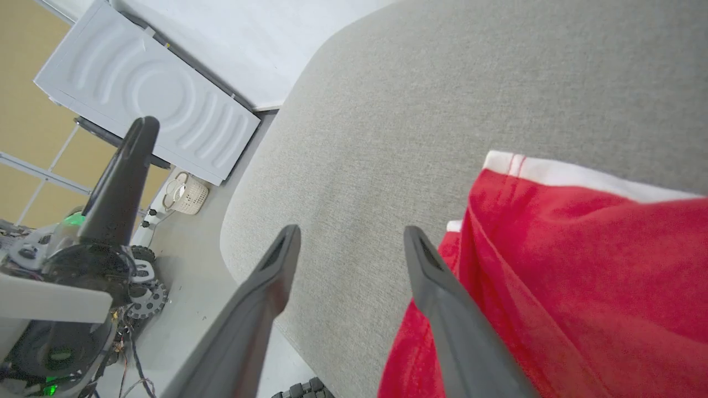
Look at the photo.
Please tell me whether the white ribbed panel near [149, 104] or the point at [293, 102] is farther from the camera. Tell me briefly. That would be the white ribbed panel near [149, 104].
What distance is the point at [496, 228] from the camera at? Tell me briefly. The camera is 5.2 inches from the point at [496, 228].
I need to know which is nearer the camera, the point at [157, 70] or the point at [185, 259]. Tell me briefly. The point at [157, 70] is the nearer one.
